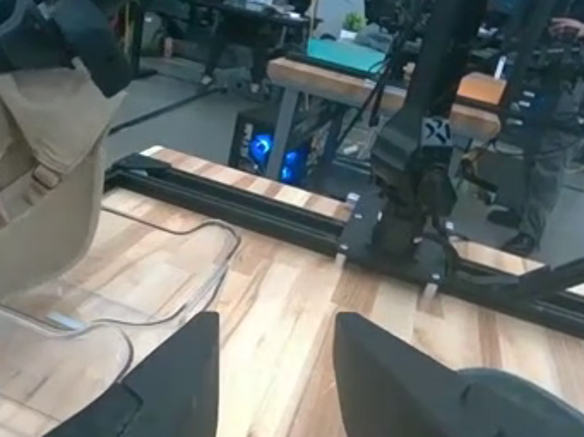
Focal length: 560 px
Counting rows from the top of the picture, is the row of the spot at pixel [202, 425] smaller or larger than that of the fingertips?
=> larger
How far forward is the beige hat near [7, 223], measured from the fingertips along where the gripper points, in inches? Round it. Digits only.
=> 11
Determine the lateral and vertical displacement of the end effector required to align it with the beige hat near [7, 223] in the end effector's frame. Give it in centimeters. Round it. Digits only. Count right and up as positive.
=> -17, -7
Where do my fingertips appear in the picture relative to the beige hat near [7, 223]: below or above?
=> below
